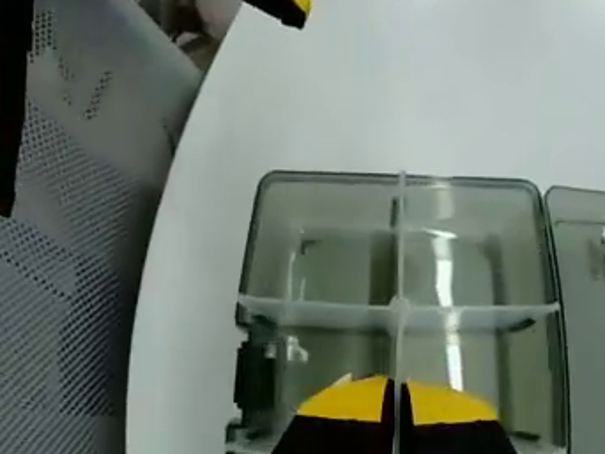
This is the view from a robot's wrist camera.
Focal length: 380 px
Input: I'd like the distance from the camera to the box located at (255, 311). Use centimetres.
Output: about 13.4 cm
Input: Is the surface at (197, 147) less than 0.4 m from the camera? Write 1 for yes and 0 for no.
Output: 1
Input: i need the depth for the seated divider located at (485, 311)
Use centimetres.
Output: about 11.1 cm
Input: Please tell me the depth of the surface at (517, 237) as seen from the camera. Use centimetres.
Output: about 14.5 cm
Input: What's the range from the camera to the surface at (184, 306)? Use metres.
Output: about 0.184 m
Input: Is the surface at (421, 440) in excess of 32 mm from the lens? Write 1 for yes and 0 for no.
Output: 1
